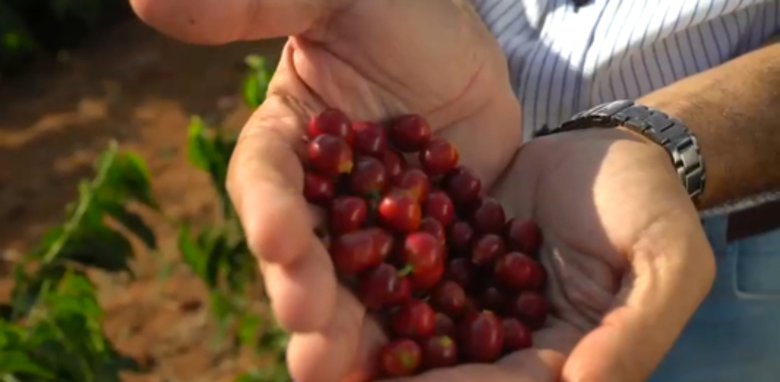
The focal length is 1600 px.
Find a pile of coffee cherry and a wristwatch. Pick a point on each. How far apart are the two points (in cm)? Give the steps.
Pile of coffee cherry: pixel (422, 243), depth ≈ 51.7 cm
Wristwatch: pixel (650, 130), depth ≈ 53.6 cm
Offset in the image plane ≈ 8.5 cm
Depth offset = 53.6 - 51.7 = 1.9 cm
Distance = sqrt(offset in the image plane^2 + depth offset^2) = sqrt(8.5^2 + 1.9^2) = 8.7 cm
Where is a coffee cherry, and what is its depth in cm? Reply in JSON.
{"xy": [482, 337], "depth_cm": 49.8}
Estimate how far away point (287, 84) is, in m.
0.558
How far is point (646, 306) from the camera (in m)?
0.476
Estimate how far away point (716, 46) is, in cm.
56.4
